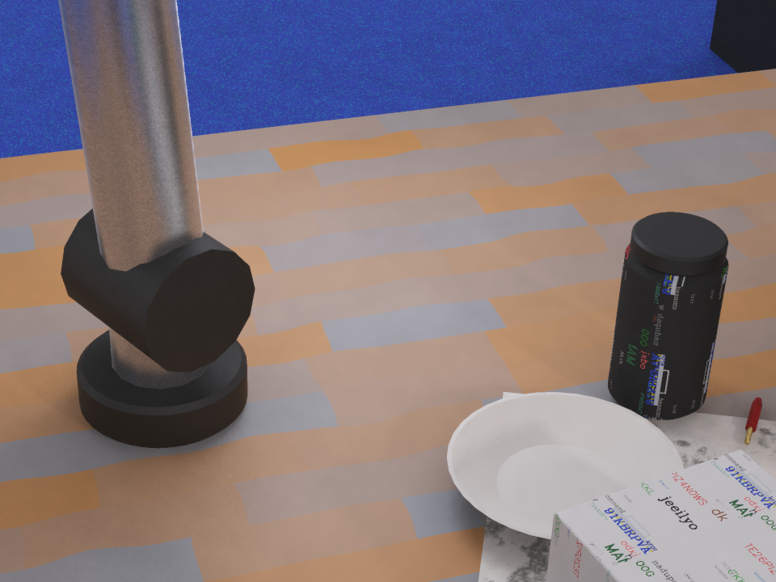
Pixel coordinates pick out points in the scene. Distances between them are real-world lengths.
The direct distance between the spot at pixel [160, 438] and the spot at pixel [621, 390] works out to 32.6cm.
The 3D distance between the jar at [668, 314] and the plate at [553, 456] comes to 12.4cm.
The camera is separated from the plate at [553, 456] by 106.9cm.
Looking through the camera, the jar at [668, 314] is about 105.9cm away.
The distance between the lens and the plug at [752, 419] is 110.5cm.
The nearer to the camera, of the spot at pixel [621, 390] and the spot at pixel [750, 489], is the spot at pixel [750, 489].
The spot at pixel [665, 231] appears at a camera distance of 106.7cm.
